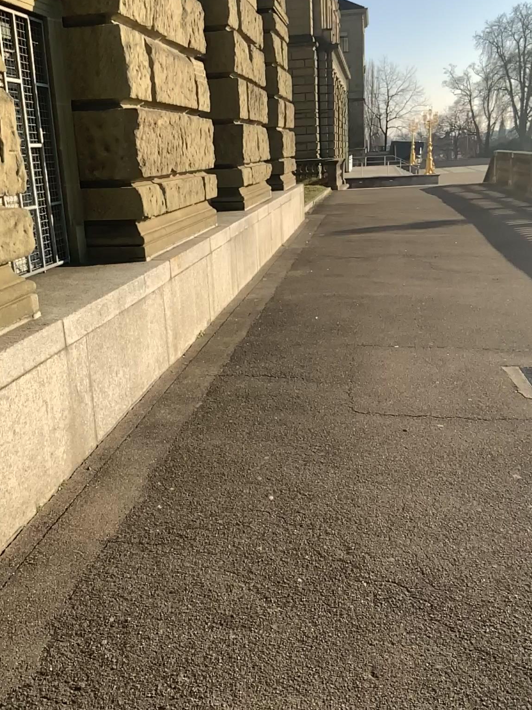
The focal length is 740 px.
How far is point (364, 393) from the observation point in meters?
4.42

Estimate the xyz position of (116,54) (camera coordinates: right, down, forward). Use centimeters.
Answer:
(-98, -196, 479)

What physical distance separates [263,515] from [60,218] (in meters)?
2.71

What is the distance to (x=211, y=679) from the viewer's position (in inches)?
84.0

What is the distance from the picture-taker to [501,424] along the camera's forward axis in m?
3.91

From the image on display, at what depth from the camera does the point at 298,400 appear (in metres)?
4.33

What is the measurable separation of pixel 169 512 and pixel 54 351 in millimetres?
841

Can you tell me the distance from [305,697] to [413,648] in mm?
390

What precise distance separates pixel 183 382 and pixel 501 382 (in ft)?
6.38

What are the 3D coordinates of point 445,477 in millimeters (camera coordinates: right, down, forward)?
(801, 547, 3347)

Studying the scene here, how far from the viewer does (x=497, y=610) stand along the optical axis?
243cm

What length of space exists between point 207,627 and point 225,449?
1390mm

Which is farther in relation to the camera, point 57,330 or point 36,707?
point 57,330

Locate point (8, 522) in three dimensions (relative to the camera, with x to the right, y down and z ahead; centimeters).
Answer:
(-98, 64, 284)

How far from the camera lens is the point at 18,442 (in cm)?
290

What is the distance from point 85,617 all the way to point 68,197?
3.17 meters

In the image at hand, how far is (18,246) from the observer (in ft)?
10.2

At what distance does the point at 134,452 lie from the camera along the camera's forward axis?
3666 millimetres

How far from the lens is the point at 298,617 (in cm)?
241

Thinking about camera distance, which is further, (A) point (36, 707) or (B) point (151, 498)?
(B) point (151, 498)
